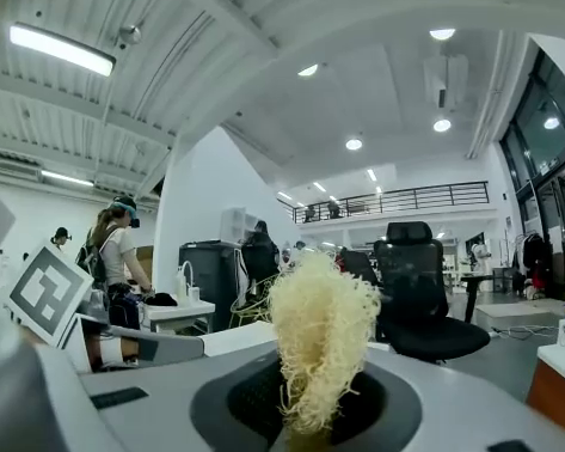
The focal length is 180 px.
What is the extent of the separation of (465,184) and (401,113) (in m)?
2.900

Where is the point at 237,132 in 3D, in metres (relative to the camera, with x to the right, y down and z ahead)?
(-1.693, -3.391, 6.342)

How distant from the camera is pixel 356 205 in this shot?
6.068 m

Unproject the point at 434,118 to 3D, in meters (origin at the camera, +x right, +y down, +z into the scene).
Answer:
(4.259, -3.362, 3.883)

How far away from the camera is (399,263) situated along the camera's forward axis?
105.1 centimetres

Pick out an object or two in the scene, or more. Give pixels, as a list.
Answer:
- sponge (318, 318)

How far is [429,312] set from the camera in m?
0.831

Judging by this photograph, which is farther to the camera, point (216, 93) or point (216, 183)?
point (216, 183)

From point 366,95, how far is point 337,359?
237.75 inches

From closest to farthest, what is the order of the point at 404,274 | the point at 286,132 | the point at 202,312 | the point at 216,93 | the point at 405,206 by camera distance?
the point at 404,274
the point at 202,312
the point at 216,93
the point at 405,206
the point at 286,132

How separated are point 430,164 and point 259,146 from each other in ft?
20.394

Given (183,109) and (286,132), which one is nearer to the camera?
(183,109)

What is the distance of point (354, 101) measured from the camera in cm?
451.7

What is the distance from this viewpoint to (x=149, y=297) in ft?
4.275

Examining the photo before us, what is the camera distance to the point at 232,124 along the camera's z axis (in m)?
6.052

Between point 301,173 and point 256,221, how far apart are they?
422.5cm

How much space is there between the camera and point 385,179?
18.440 ft

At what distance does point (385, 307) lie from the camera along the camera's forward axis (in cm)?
79.6
